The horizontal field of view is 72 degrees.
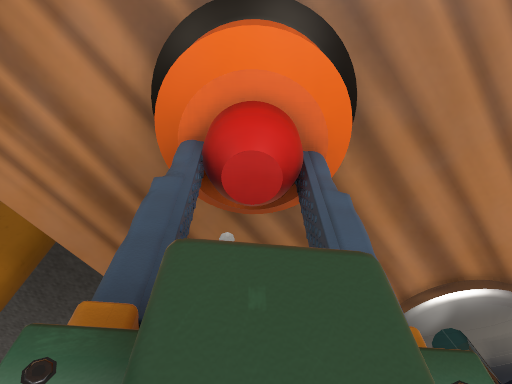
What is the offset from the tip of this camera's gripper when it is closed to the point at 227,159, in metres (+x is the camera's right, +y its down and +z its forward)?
(-0.009, 0.002, -0.033)

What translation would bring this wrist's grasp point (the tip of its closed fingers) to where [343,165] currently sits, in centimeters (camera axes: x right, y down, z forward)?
(7.2, -0.7, 11.6)

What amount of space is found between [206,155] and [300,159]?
39 mm

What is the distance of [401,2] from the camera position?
226mm

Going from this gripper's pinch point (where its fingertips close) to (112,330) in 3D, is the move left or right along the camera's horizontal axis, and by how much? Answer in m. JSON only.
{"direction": "left", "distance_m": 0.023}

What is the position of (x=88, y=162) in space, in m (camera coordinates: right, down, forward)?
(-0.134, -0.024, 0.284)

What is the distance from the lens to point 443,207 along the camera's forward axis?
0.304 m

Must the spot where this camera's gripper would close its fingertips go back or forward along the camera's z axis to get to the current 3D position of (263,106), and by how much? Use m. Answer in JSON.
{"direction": "back", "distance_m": 0.020}

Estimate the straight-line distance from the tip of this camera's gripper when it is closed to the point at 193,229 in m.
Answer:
0.166

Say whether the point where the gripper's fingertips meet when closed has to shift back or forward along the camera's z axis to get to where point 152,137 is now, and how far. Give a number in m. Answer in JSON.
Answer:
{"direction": "forward", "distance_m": 0.105}

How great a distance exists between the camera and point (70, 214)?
1.016 ft

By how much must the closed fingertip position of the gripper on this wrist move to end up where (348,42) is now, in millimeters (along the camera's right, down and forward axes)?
(64, -86, 70)

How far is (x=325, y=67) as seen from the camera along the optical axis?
0.161m

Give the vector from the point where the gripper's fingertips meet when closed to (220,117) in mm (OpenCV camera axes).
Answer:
(-13, -17, -20)

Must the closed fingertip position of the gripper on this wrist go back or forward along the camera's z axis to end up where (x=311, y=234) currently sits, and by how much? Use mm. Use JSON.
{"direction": "back", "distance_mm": 41}

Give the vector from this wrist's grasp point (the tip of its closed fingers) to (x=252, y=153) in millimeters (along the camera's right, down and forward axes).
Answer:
(1, 0, -35)

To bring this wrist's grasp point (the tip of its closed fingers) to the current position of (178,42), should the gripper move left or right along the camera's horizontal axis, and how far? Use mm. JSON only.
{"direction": "left", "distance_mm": 40}

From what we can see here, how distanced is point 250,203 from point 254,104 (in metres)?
0.042

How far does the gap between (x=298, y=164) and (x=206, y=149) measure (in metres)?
0.039

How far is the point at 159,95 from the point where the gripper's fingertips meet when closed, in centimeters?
5.5
